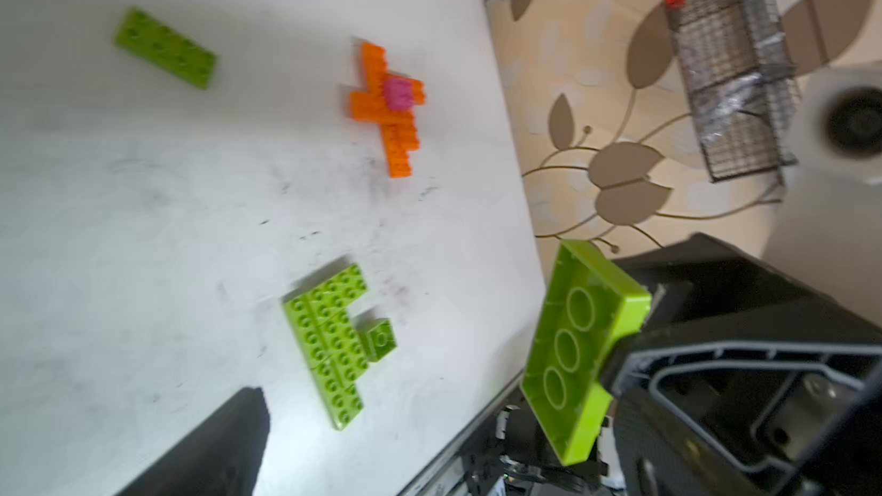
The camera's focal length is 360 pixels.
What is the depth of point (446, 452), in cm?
43.9
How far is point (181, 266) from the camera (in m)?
0.28
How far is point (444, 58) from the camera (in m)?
0.60
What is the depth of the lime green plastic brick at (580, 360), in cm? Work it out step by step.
True size ≈ 6.8 cm
Edges: (555, 451), (609, 261)
Size in pixels = √((609 − 555)² + (451 − 261)²) = 198 px
Depth = focal length × true size / size in pixels = 360 × 6.8 / 198 = 12.4 cm
